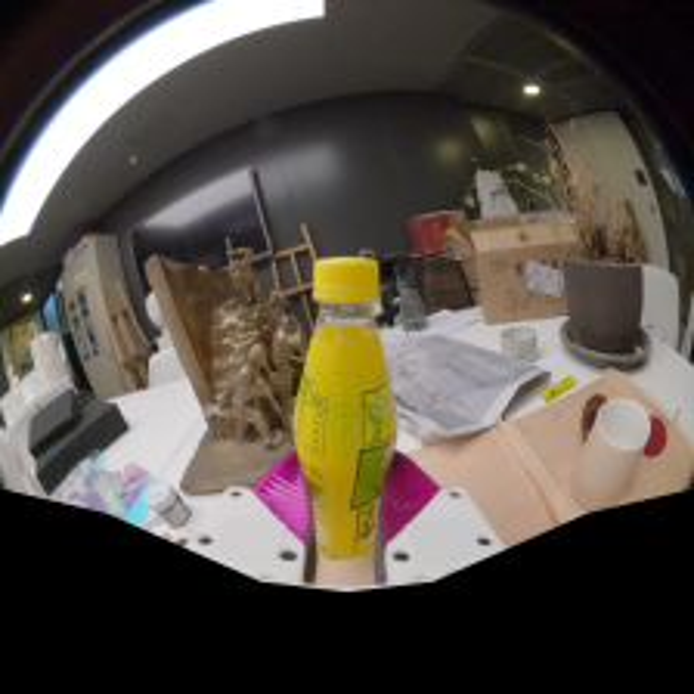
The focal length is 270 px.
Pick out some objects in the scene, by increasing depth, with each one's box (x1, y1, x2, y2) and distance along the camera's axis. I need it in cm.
1. small white jar: [146, 480, 192, 527]; 26.8 cm
2. small white jar: [502, 328, 536, 362]; 46.2 cm
3. newspaper: [384, 335, 548, 443]; 48.5 cm
4. bronze relief sculpture: [146, 239, 307, 496]; 49.1 cm
5. cardboard box: [471, 223, 579, 325]; 62.6 cm
6. red box: [409, 211, 459, 254]; 177.5 cm
7. wooden easel: [99, 282, 155, 390]; 199.6 cm
8. wooden easel: [270, 223, 316, 332]; 217.8 cm

